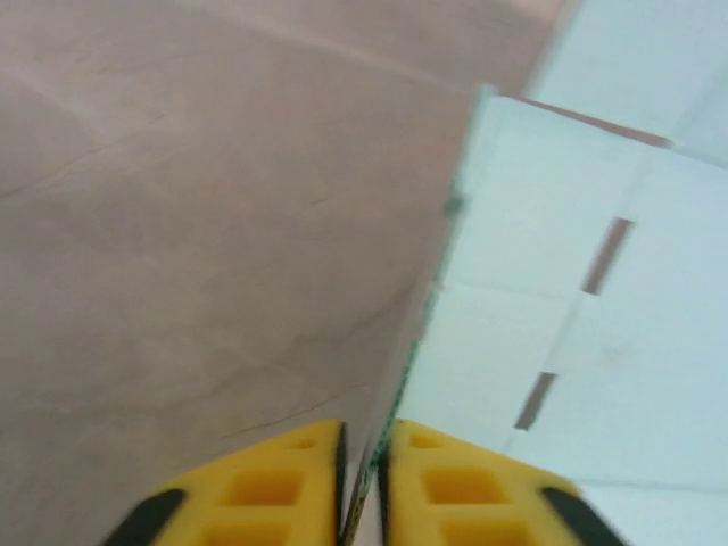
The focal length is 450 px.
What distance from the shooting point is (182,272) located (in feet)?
0.351

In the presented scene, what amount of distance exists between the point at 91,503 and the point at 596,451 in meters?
0.151

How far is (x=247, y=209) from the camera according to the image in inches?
4.68

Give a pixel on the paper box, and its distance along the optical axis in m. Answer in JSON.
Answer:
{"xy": [603, 341], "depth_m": 0.158}

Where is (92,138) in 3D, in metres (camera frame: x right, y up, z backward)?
(-0.061, 0.031, -0.102)

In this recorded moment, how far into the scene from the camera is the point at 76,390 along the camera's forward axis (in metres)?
0.091

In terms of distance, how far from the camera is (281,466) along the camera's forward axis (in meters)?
0.069

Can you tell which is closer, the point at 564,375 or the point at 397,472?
the point at 397,472

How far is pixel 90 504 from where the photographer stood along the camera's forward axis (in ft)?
0.291

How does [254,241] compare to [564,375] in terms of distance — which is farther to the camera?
[564,375]

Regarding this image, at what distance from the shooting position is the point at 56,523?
8.6 centimetres

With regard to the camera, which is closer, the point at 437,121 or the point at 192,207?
the point at 192,207

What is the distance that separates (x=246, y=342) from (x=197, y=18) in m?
0.090

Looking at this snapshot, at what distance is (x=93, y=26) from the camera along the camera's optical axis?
10.7cm

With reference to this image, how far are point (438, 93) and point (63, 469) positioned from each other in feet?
0.529

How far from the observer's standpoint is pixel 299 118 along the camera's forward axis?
13.3 cm

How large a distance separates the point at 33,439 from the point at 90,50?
0.088 m

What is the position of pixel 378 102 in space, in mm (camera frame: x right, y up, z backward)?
(7, 58, -152)
